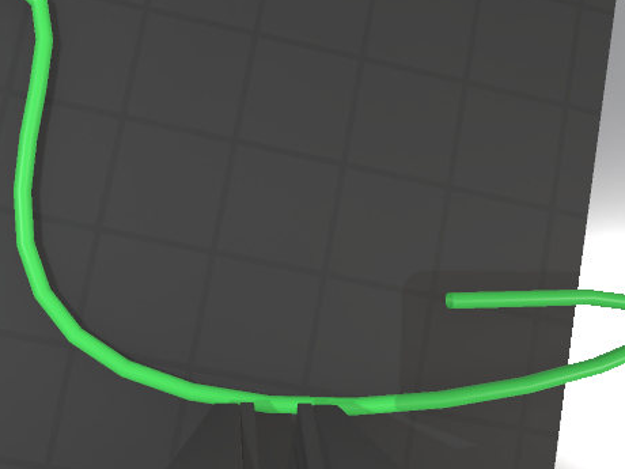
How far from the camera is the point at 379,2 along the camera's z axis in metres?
0.122

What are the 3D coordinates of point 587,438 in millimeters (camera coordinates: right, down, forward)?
(52, 40, 129)

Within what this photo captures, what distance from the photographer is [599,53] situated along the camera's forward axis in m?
0.134

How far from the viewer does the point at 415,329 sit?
120mm

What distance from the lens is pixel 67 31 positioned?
106 millimetres

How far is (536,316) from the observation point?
126 mm

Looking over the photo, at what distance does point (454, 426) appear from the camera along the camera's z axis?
12.0cm

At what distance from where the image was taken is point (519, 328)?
0.411 ft

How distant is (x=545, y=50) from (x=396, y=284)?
0.057m

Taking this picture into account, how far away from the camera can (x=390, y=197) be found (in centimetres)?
12.0

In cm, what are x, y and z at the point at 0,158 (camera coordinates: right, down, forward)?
(-5.6, -1.4, 10.1)

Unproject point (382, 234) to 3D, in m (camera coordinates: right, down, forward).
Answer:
(0.013, 0.000, 0.119)

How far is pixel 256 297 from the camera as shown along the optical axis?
0.112m
